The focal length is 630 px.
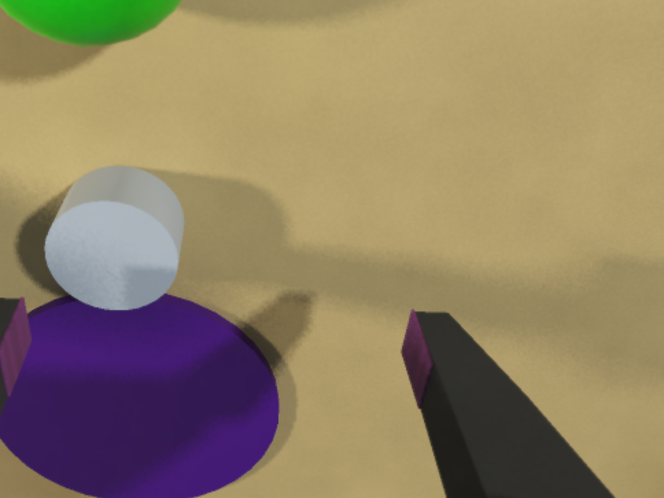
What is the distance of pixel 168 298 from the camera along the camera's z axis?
0.178m

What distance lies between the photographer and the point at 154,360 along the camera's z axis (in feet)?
0.616

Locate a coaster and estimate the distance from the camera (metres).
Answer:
(140, 401), 0.197 metres

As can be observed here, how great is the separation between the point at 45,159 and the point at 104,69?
3.0 centimetres

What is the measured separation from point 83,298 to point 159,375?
0.152 ft

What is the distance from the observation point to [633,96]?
6.38 inches

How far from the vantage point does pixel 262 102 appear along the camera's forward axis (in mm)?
151

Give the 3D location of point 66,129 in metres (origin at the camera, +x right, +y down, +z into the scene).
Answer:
(-0.065, -0.029, 0.148)

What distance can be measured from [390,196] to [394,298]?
0.034 m

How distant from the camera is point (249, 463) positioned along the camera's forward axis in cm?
21.8

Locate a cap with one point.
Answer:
(117, 239)

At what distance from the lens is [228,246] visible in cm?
17.3

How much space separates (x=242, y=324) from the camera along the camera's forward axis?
189 mm

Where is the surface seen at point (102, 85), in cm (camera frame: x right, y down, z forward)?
(-5.4, -3.9, 14.3)

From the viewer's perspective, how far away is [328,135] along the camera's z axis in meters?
0.158
